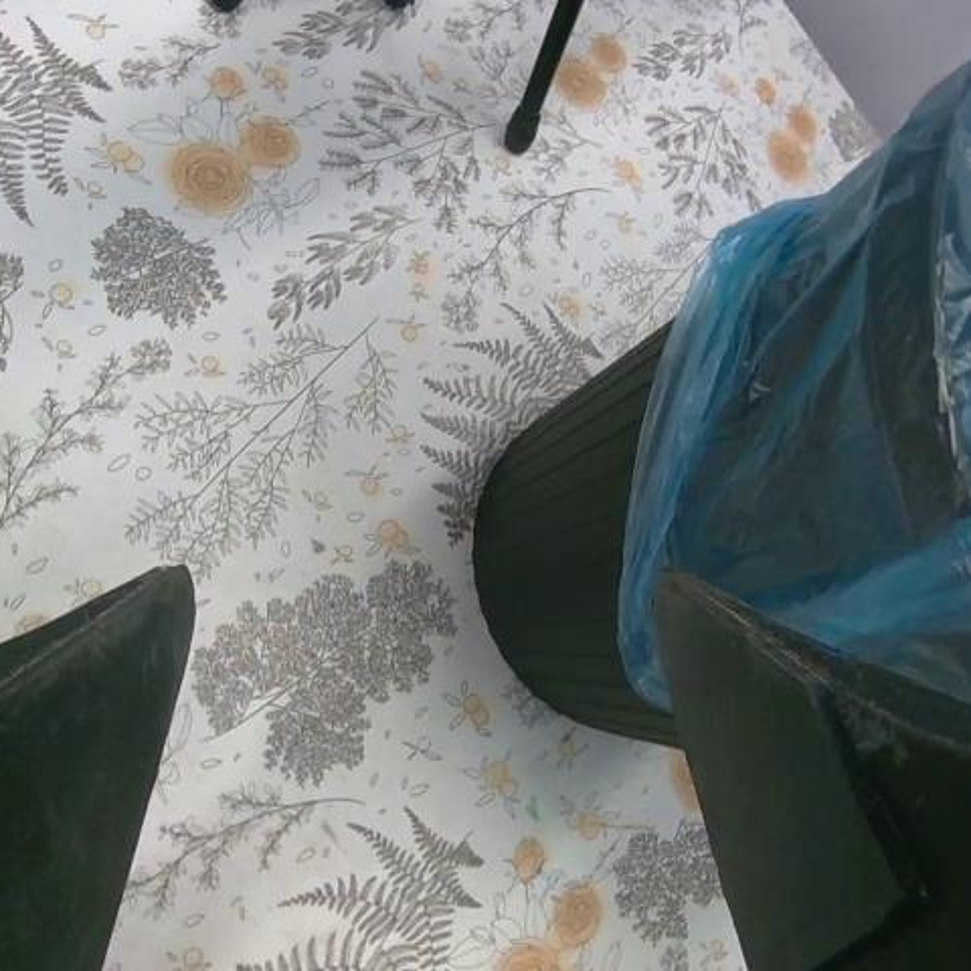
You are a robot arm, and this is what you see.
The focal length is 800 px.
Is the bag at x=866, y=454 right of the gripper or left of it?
right
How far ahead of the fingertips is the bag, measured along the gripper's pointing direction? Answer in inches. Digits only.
1.5
